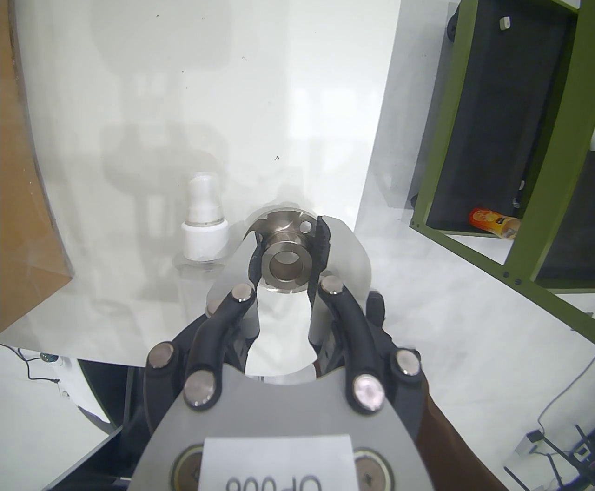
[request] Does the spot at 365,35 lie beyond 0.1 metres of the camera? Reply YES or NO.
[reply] YES
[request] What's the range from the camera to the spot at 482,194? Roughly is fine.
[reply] 66 centimetres
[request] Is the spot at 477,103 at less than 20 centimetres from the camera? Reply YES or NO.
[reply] NO
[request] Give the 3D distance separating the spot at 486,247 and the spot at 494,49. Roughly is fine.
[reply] 69 centimetres
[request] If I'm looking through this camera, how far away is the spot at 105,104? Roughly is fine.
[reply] 14 centimetres
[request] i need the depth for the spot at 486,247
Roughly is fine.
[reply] 86 centimetres
